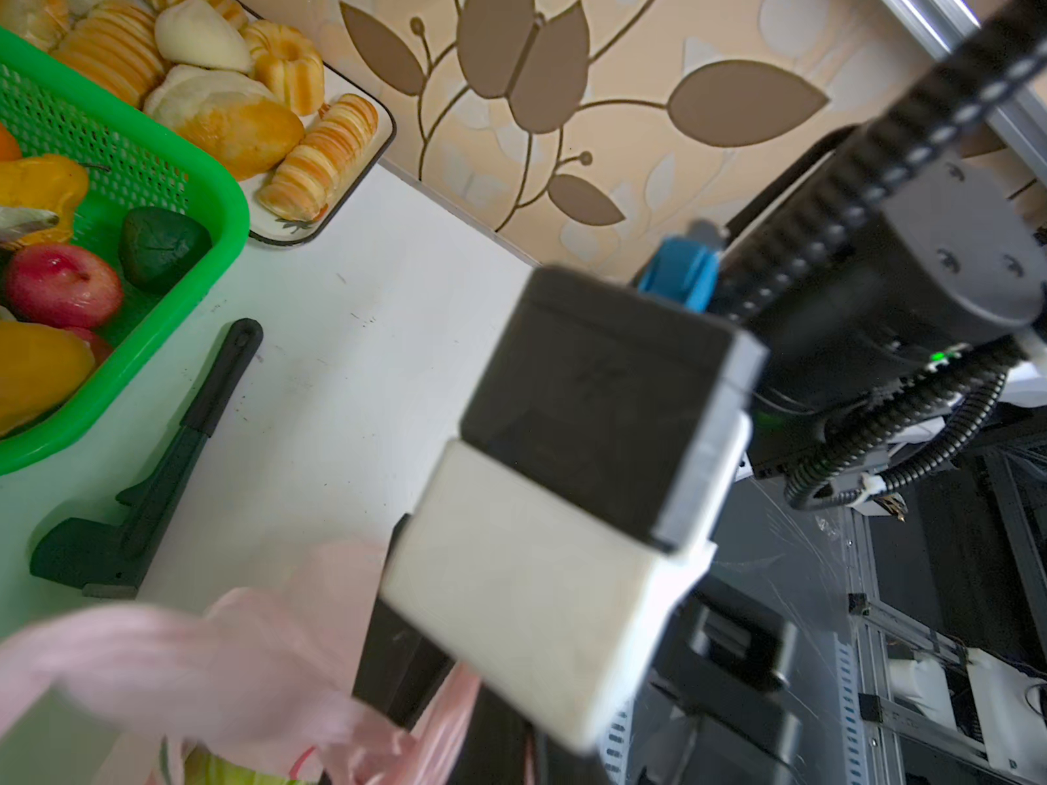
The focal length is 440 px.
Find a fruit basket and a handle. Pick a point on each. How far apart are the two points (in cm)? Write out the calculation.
Fruit basket: at (32, 77), depth ≈ 31.8 cm
Handle: at (241, 341), depth ≈ 39.6 cm
Gap in the image plane ≈ 19.9 cm
Depth gap = 39.6 - 31.8 = 7.8 cm
Straight-line distance = sqrt(gap in the image plane^2 + depth gap^2) = sqrt(19.9^2 + 7.8^2) = 21.4 cm
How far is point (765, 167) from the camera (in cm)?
49.8
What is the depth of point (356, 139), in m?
0.514
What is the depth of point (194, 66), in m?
0.423
